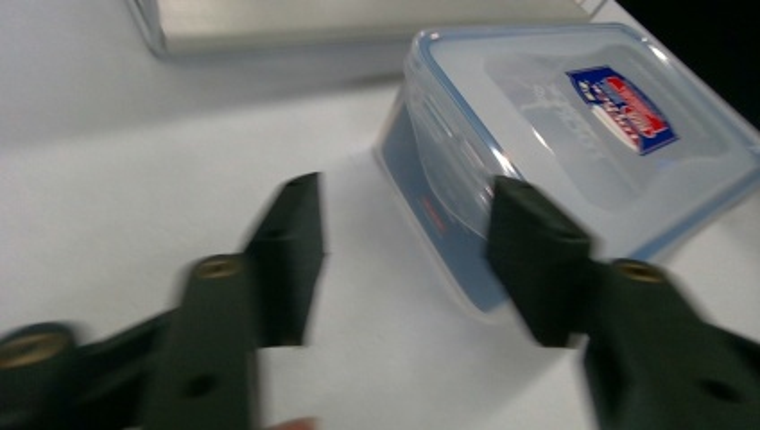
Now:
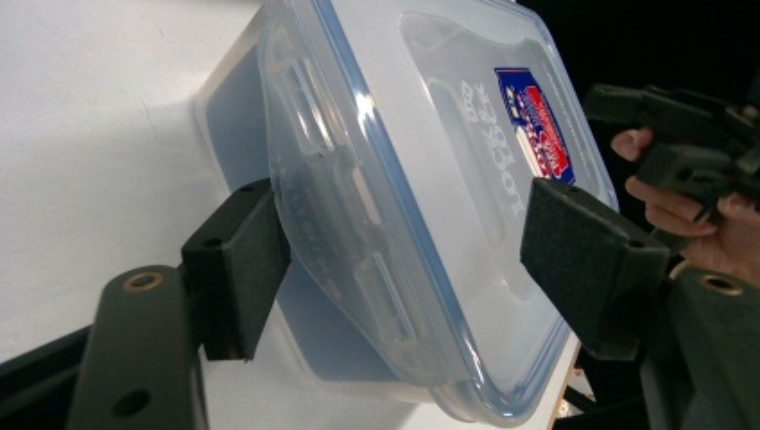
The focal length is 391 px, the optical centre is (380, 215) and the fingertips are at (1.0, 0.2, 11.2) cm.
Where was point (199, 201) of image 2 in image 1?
[383, 201]
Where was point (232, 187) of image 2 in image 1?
[401, 187]
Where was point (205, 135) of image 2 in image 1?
[382, 161]
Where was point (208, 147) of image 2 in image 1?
[384, 168]
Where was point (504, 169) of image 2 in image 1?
[580, 132]
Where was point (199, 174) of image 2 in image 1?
[381, 186]
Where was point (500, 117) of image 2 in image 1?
[574, 101]
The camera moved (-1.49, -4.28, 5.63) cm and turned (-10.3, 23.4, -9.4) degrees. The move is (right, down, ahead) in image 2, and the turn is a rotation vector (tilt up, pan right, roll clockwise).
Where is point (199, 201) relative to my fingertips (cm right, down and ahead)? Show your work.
Same point in image 1: (383, 201)
Lens distortion: small
With the camera's turn undone = (383, 201) rotated by (10.3, -23.4, 9.4) degrees = (222, 111)
Disparity in y = 111 − 201 = -90 px
Pixels from centre = 111 − 215 = -104 px
Depth = (focal length × move down − pixels from centre × move ahead) ÷ disparity = (391 × (-4.28) − (-104) × 5.63) ÷ (-90) = (-1673.48 − (-585.52)) ÷ (-90) = -1087.96 ÷ (-90) = 12.1 cm
Right of the camera = (x − centre x) × depth ÷ focal length = (199 − 380) × 12.1 ÷ 391 = -5.6 cm
Down from the camera = (y − centre y) × depth ÷ focal length = (201 − 215) × 12.1 ÷ 391 = -0.4 cm
Offset = (right, down, depth) − fingertips = (-5.6, -0.4, 12.1) − (1.0, 0.2, 11.2) = (-6.6, -0.6, 0.9) cm
If I closed now, would that point be between the fingertips? no
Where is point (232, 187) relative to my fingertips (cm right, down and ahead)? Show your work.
Same point in image 1: (401, 187)
Lens distortion: small
With the camera's turn undone = (401, 187) rotated by (10.3, -23.4, 9.4) degrees = (245, 100)
Disparity in y = 100 − 187 = -87 px
Pixels from centre = 100 − 215 = -115 px
Depth = (focal length × move down − pixels from centre × move ahead) ÷ disparity = (391 × (-4.28) − (-115) × 5.63) ÷ (-87) = (-1673.48 − (-647.45)) ÷ (-87) = -1026.03 ÷ (-87) = 11.8 cm
Right of the camera = (x − centre x) × depth ÷ focal length = (232 − 380) × 11.8 ÷ 391 = -4.5 cm
Down from the camera = (y − centre y) × depth ÷ focal length = (187 − 215) × 11.8 ÷ 391 = -0.8 cm
Offset = (right, down, depth) − fingertips = (-4.5, -0.8, 11.8) − (1.0, 0.2, 11.2) = (-5.5, -1.0, 0.6) cm
If I closed now, would that point be between the fingertips? no
